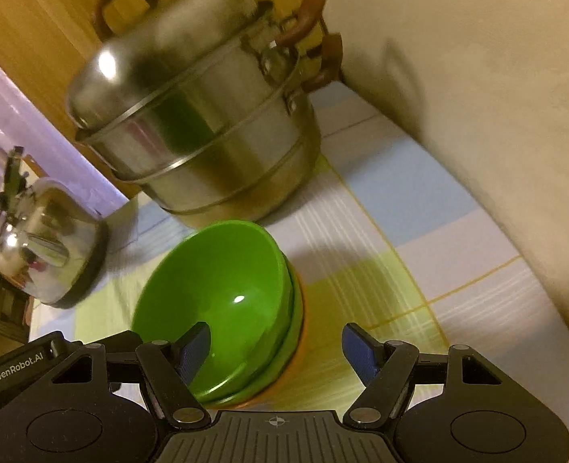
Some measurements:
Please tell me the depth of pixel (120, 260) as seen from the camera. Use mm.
473 mm

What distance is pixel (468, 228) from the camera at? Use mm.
277 mm

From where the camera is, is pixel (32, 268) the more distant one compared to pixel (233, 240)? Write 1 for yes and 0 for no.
1

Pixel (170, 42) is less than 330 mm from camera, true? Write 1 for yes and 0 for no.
1

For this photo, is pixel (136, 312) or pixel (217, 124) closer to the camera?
pixel (136, 312)

